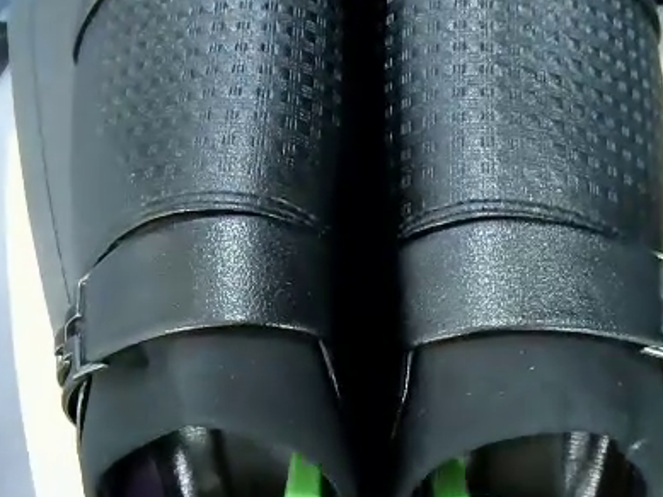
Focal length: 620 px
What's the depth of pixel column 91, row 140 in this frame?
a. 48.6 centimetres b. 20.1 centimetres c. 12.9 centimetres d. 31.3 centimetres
c
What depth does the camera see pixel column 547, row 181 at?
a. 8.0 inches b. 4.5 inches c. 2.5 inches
b
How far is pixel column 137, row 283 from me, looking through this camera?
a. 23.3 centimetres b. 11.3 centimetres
b
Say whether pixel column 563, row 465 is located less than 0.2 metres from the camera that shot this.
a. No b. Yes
b
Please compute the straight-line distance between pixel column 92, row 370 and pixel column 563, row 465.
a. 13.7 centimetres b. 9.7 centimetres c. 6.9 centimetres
b
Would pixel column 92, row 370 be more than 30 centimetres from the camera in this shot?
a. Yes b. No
b
